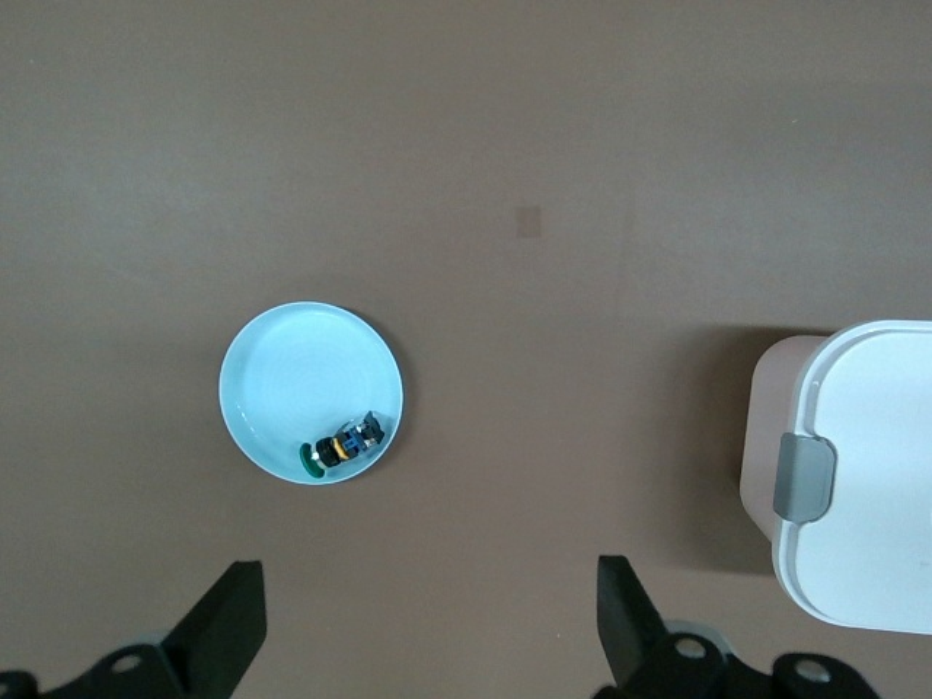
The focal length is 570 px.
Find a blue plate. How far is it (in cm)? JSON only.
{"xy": [291, 377], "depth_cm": 57.5}
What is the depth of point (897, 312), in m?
0.539
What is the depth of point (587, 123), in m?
0.530
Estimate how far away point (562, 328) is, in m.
0.557
